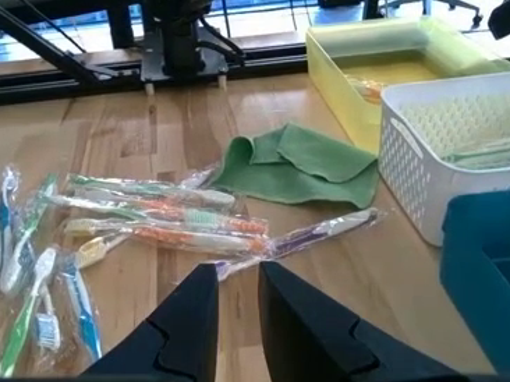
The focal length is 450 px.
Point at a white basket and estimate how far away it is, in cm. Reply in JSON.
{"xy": [441, 115], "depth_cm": 44.3}
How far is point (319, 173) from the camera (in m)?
0.458
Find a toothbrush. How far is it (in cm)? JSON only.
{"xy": [45, 264], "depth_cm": 37.5}
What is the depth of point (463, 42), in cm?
58.9
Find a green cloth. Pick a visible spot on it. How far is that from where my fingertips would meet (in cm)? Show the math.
Where the fingertips would meet: pixel (245, 277), depth: about 10.9 cm
Green cloth: pixel (293, 166), depth: about 47.3 cm
Ahead = object depth - fingertip depth = 47.3 - 10.9 = 36.4 cm
Right of the fingertips: about 8.6 cm
Down from the fingertips: about -5.4 cm
Distance = sqrt(ahead^2 + right^2 + down^2) = sqrt(36.4^2 + 8.6^2 + (-5.4)^2) = 37.8 cm
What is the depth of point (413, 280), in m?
0.353
